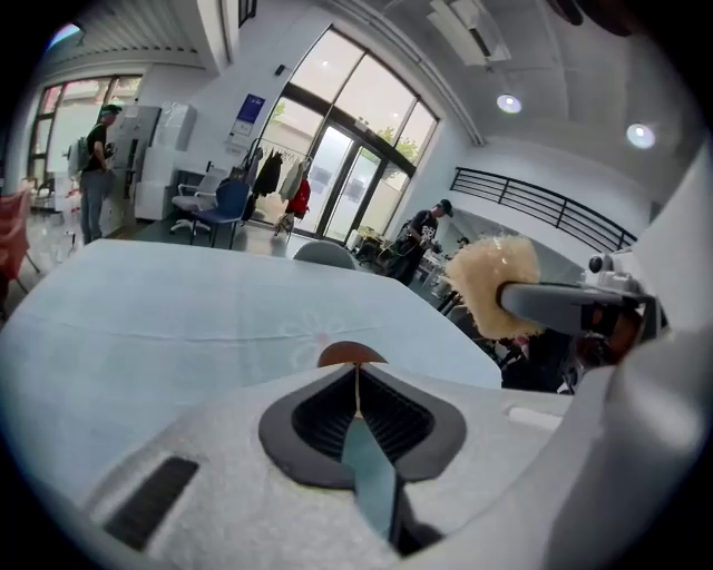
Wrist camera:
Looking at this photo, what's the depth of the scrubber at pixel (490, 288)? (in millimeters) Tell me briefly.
I'd say 118 mm.
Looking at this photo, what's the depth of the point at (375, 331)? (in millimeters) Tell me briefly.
I'd say 392 mm.
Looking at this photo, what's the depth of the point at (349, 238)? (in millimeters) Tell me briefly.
I'd say 4048 mm.
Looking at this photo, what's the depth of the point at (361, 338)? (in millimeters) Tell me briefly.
I'd say 345 mm.
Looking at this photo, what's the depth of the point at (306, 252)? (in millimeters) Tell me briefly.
I'd say 595 mm.
